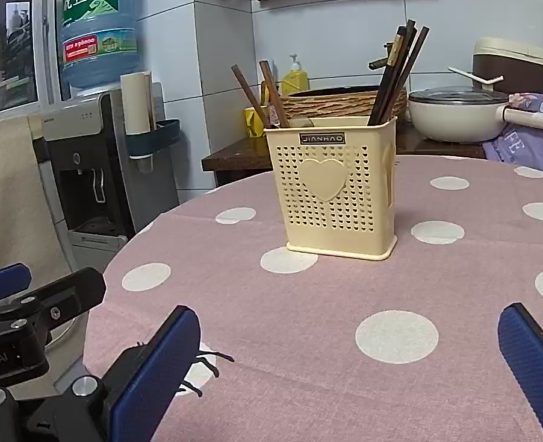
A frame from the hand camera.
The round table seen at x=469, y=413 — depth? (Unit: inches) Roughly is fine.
8 inches
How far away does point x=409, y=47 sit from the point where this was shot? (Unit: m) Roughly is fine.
0.32 meters
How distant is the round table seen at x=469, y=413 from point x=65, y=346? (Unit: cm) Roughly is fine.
131 centimeters
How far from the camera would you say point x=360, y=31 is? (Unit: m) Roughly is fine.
1.20 meters
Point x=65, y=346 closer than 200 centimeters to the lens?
Yes
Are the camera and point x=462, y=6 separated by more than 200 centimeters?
No
